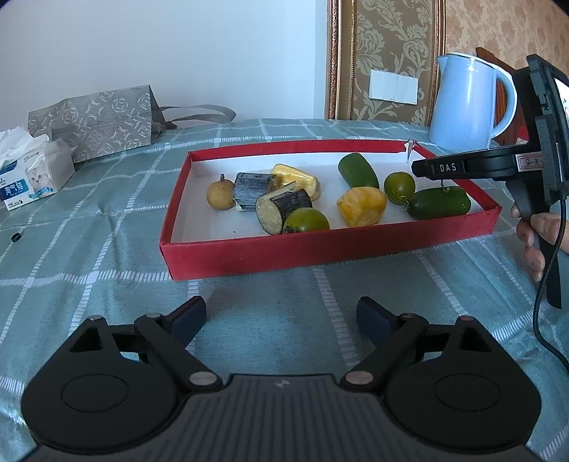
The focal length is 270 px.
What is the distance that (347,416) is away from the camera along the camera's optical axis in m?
0.046

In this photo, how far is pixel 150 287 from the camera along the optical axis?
0.171 meters

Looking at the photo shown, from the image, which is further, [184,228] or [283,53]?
[283,53]

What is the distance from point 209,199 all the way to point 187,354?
0.186 meters

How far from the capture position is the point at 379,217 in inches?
9.06

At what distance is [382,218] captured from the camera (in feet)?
0.796

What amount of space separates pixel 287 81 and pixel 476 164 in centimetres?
66.9

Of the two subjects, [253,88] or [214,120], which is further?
[253,88]

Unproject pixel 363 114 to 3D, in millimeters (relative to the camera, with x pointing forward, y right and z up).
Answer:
(685, 237, 353)

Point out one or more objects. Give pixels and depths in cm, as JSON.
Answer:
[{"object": "green checked tablecloth", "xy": [89, 227], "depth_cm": 22.7}]

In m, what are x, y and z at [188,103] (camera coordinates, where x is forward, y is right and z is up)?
(0.658, -0.266, 0.378)

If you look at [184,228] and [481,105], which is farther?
[481,105]

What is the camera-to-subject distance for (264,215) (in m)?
0.207

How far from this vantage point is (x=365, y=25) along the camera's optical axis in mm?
527

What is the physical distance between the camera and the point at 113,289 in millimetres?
165

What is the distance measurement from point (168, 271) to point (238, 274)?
0.055 meters

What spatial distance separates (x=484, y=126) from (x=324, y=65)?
0.433 meters

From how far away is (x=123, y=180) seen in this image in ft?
1.047
